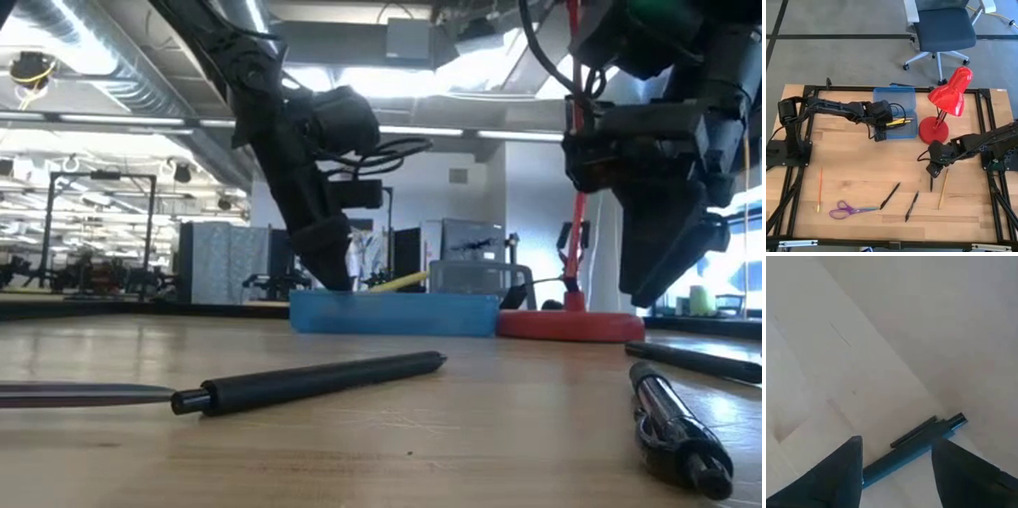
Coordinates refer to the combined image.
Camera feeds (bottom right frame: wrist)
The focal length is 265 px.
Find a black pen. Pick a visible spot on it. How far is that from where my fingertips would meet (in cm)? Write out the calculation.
Where the fingertips would meet: at (902, 447), depth ≈ 10.9 cm
Black pen: at (914, 447), depth ≈ 14.7 cm
Forward = object depth - fingertip depth = 14.7 - 10.9 = 3.8 cm
Right of the fingertips ≈ 1.0 cm
Down from the fingertips ≈ 0.6 cm
Straight-line distance = √(forward² + right² + down²) = √(3.8² + 1.0² + 0.6²) = 4.0 cm
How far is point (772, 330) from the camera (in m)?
0.170
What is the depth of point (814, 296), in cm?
16.0
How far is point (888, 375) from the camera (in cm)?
15.1
